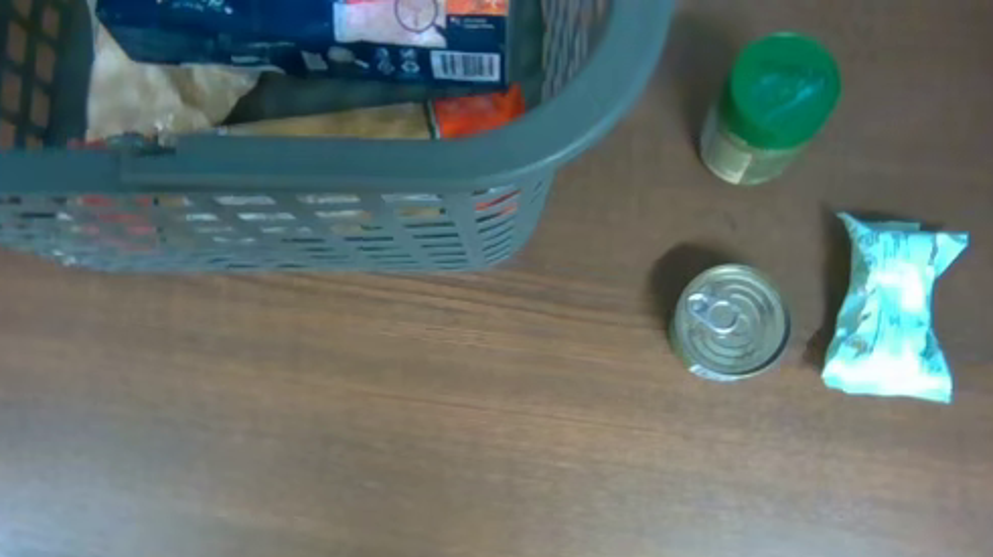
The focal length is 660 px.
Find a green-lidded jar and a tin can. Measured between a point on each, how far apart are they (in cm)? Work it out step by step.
Green-lidded jar: pixel (771, 106), depth ≈ 39.9 cm
Tin can: pixel (730, 325), depth ≈ 43.8 cm
Gap across the image ≈ 13.2 cm
Depth gap = 43.8 - 39.9 = 3.9 cm
Distance = √(gap across the image² + depth gap²) = √(13.2² + 3.9²) = 13.8 cm
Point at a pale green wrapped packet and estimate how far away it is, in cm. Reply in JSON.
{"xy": [892, 304], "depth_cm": 43.1}
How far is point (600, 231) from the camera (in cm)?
48.3
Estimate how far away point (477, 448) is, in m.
0.47
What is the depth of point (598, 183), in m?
0.49
